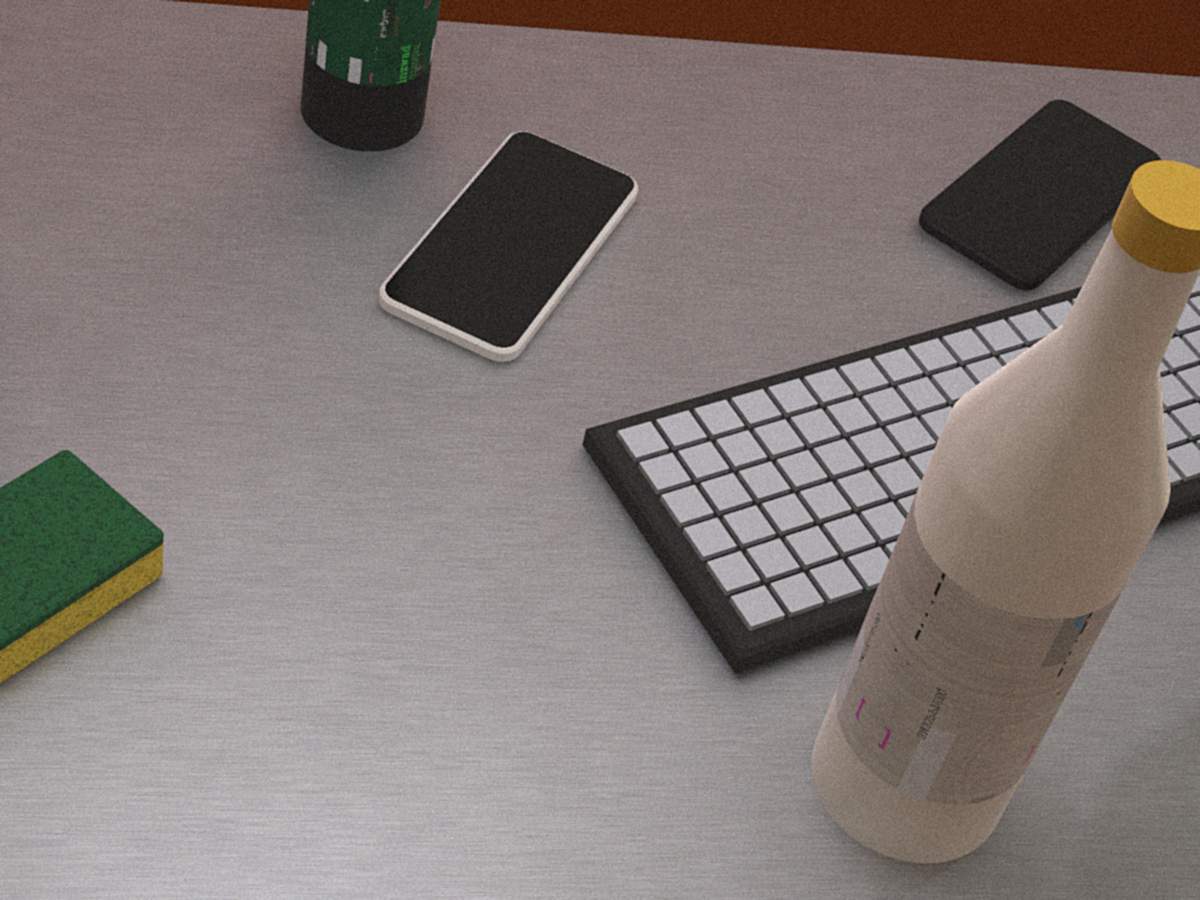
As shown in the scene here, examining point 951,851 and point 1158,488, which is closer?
point 1158,488

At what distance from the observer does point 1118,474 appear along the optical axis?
2.262ft

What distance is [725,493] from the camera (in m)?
0.921

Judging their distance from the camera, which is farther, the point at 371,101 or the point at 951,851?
the point at 371,101

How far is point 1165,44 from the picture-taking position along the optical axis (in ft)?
8.879

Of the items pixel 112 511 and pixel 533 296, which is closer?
pixel 112 511

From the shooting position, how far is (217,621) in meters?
0.855

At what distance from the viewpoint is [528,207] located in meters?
1.034

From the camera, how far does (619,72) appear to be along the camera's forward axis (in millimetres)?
1128

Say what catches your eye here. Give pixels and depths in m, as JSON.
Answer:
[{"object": "phone", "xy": [509, 246], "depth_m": 1.014}]

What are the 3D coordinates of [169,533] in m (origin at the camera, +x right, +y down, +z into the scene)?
(-0.171, 0.033, 0.880)

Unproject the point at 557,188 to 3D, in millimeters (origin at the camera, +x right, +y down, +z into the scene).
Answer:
(-20, -123, 1046)

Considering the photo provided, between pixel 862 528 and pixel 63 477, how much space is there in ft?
1.061

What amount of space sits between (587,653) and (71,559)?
0.202m

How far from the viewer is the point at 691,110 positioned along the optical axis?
111.6cm

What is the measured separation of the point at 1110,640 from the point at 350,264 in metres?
0.372

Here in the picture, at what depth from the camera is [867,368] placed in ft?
3.233

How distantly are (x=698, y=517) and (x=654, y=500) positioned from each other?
20 mm
